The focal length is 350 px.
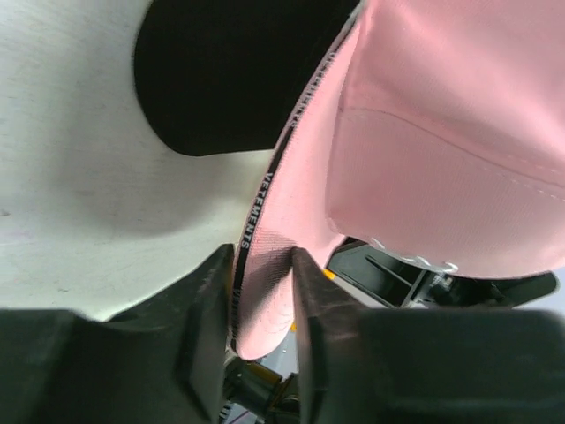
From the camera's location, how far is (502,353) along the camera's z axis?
31 mm

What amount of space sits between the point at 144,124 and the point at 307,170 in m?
0.111

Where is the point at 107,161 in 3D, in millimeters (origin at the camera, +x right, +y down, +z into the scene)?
(-88, -28, 180)

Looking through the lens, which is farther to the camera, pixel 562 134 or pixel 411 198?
pixel 411 198

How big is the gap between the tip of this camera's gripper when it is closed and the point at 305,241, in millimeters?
21

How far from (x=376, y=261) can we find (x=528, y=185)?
0.467 feet

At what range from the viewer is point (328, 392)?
0.056m

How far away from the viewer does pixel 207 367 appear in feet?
0.280

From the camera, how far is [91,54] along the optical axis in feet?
0.500

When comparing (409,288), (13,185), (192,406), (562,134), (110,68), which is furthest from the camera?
(409,288)

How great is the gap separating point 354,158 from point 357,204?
2.4 cm

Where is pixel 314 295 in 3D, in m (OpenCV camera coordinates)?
(0.010, 0.021, 0.090)

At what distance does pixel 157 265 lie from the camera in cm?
25.0

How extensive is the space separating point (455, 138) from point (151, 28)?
0.472 ft

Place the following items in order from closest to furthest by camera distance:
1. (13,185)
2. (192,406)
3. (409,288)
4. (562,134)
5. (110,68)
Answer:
(192,406) → (562,134) → (13,185) → (110,68) → (409,288)

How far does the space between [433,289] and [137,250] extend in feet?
0.825

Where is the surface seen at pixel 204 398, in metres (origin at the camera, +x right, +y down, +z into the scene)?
(-0.017, 0.044, 0.082)

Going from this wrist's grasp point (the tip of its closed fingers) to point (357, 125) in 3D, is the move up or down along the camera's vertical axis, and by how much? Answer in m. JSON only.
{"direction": "up", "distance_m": 0.053}

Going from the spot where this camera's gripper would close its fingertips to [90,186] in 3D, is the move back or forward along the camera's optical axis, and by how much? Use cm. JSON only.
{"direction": "forward", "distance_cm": 2.6}

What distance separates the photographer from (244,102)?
0.569 feet

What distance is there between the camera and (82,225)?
179mm

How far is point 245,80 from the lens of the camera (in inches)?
6.51

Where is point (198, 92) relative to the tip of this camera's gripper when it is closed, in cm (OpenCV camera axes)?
(-3.5, -8.0, 2.8)

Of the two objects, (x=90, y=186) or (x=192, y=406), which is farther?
(x=90, y=186)

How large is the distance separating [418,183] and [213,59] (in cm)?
11.0

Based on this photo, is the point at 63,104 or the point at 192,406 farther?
the point at 63,104

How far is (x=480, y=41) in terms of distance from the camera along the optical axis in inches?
4.57
